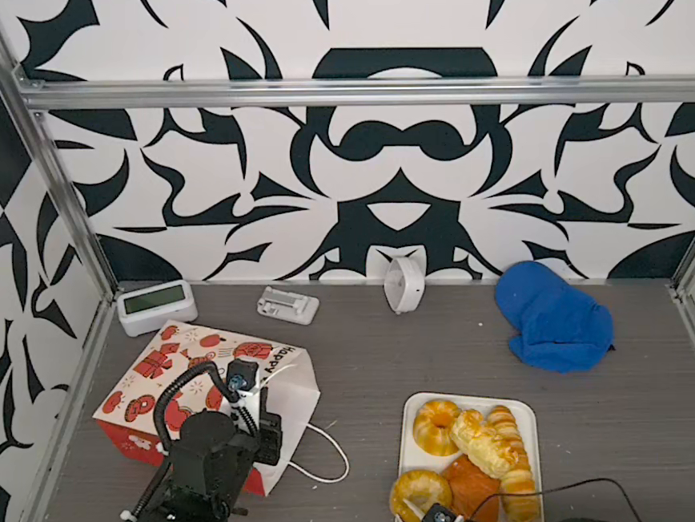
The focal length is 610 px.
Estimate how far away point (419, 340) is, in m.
1.14
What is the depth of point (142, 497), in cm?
64.3
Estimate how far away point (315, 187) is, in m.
1.12
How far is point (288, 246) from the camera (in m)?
1.20
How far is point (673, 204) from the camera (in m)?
1.14
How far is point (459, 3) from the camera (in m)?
0.86
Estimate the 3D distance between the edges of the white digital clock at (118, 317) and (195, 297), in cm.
14.1
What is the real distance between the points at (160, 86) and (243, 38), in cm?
15.9
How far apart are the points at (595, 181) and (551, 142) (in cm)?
12.4
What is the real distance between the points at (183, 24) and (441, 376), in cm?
69.2
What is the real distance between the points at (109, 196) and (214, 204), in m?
0.20
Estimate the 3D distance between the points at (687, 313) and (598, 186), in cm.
34.4
